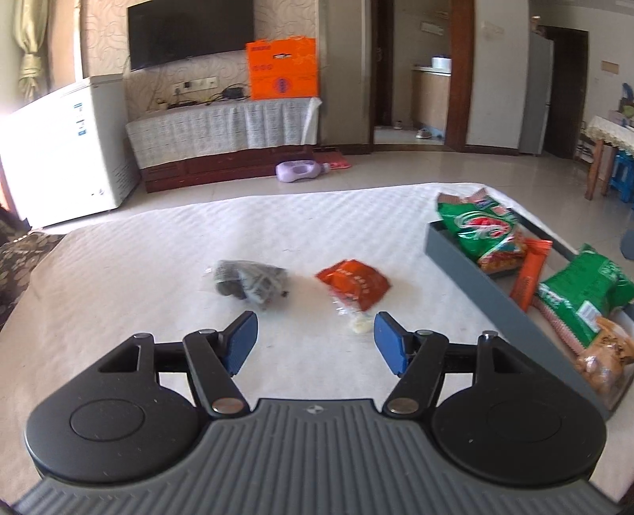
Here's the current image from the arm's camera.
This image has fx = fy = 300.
How much is the distance from point [420, 128] to point [245, 26]?
(a) 4.14 m
(b) 2.50 m
b
Determine whether point [420, 128] is located at a distance greater than 6 m from the camera.
(a) Yes
(b) No
b
Point [115, 338] or point [245, 26], farther from camera?
(a) point [115, 338]
(b) point [245, 26]
b
How far is point [115, 338] away from point [497, 168]?
(a) 2.77 m
(b) 7.38 m
(c) 4.52 m
(d) 1.70 m
a
At what distance from the camera does point [497, 168] appear?
(a) 1.09 m
(b) 9.03 m
(c) 4.46 m
(d) 2.20 m
d
What's the length of the vector from point [220, 69] to point [432, 170]?
(a) 0.82 m
(b) 1.74 m
(c) 7.88 m
(d) 3.70 m
b
What's the distance to point [186, 62] from the camera position?
(a) 1.05 m
(b) 2.72 m
(c) 1.69 m
c
